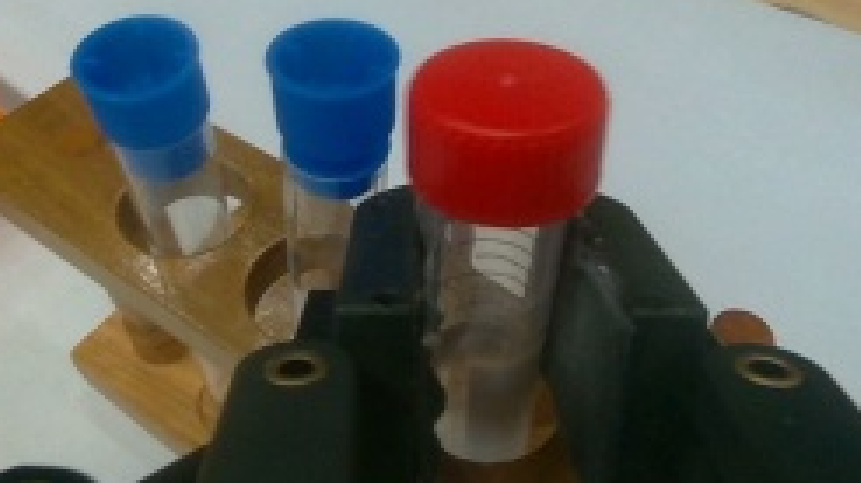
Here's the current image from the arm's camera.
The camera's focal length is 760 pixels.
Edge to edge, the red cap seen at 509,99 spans 1.6 cm.
